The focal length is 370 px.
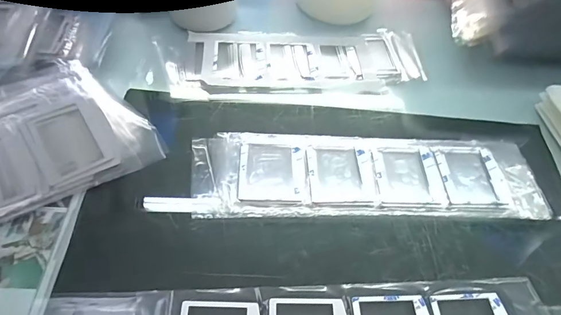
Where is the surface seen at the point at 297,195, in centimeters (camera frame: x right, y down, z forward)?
(1.6, 3.5, 33.9)

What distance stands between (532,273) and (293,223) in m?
0.211

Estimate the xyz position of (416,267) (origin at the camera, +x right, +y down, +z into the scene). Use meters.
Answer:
(0.116, 0.093, 0.313)

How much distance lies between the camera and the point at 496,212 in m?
0.344

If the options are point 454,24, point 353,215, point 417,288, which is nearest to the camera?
point 417,288

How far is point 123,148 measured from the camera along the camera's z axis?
350 millimetres

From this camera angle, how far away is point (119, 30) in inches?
17.67

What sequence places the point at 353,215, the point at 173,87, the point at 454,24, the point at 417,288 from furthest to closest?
1. the point at 454,24
2. the point at 173,87
3. the point at 353,215
4. the point at 417,288

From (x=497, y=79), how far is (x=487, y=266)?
0.900 feet

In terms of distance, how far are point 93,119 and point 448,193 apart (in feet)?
1.133

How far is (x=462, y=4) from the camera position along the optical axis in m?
0.467

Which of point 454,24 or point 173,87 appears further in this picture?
point 454,24

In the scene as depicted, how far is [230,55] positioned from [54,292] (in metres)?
0.300

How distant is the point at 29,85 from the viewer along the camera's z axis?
1.163ft

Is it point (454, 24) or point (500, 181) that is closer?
point (500, 181)

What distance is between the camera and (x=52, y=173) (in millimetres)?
327

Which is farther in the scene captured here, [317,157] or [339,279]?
[317,157]

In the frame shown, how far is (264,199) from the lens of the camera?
13.13 inches

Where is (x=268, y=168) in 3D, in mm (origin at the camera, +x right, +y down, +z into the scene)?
(-11, 10, 355)

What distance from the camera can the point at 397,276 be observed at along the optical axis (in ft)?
1.009

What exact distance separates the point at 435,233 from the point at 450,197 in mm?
41

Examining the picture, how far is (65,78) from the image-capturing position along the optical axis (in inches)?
14.26

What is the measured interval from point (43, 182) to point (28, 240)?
0.051m
